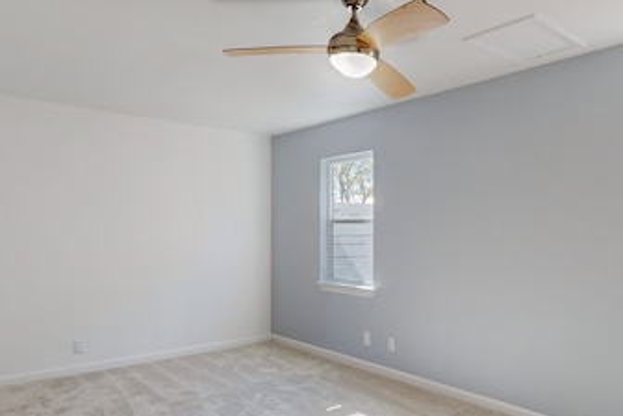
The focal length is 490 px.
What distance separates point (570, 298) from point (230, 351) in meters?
3.76

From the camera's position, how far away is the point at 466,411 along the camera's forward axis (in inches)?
134

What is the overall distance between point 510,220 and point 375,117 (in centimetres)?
181

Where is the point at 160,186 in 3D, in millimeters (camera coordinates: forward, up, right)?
(5526, 204, -1467)

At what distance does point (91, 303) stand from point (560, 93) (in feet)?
14.9

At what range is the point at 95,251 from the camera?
5.19m

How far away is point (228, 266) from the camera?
5909mm

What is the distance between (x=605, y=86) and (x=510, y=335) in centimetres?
180

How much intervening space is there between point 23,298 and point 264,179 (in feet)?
8.43

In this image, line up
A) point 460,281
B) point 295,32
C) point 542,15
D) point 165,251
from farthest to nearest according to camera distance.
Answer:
1. point 165,251
2. point 460,281
3. point 295,32
4. point 542,15

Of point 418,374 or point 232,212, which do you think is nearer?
point 418,374

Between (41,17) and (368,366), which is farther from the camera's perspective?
(368,366)

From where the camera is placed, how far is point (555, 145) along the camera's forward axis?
3.08 metres

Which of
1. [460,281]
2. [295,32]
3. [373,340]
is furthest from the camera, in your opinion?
[373,340]

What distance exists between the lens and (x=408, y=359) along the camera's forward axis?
4168 mm

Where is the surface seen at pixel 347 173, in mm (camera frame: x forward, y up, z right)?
(5178, 350, 417)

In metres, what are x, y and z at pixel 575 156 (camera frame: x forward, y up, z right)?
(2.95, 0.34, 1.72)

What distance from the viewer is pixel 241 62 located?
356cm

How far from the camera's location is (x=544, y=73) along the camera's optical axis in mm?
3179

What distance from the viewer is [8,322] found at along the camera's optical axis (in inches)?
189

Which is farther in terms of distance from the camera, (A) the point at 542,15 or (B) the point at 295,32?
(B) the point at 295,32

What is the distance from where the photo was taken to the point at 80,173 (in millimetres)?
5149

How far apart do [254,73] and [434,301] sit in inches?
88.4
